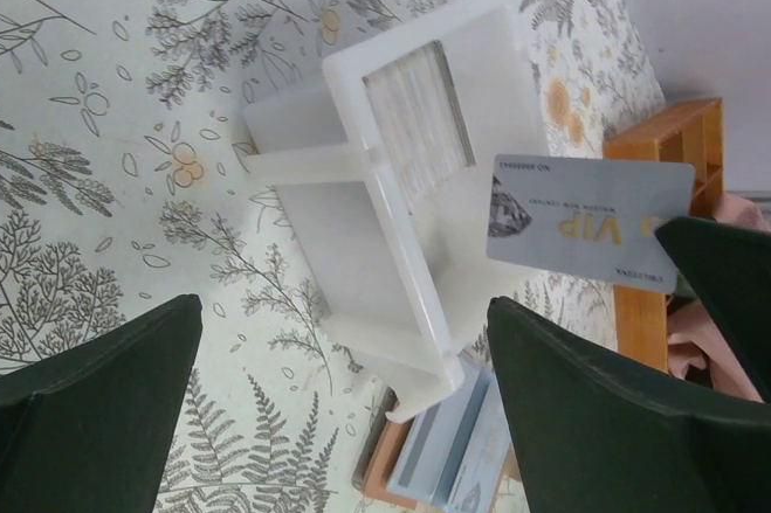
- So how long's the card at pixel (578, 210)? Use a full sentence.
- The true length of the card at pixel (578, 210), not its pixel size, is 7.4 cm.
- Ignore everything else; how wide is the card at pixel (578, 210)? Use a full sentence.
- The real width of the card at pixel (578, 210) is roughly 5.2 cm.
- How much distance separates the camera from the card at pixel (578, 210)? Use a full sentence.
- Measured from the camera, the card at pixel (578, 210) is 22.4 cm away.
